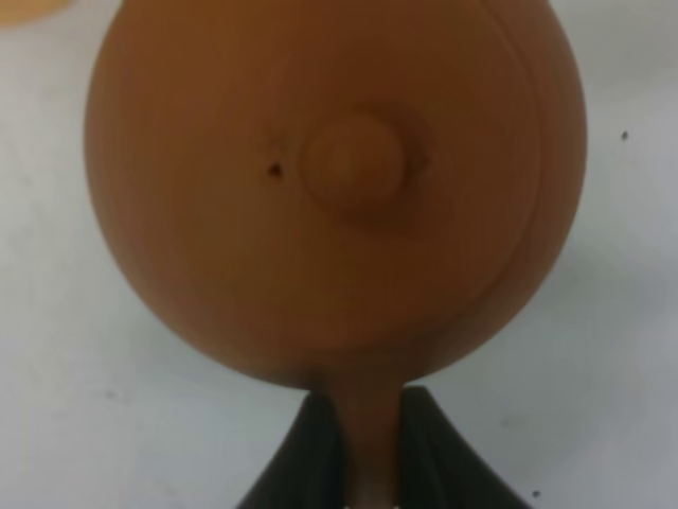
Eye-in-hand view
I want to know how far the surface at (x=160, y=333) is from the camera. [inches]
6.8 inches
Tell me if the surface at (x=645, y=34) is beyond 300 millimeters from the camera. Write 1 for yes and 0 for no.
0
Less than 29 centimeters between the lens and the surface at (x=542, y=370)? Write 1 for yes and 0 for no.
1
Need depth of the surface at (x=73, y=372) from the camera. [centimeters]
17.1 centimeters
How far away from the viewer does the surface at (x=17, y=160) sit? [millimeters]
160 millimeters
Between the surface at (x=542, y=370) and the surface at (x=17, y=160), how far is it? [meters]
0.158 meters
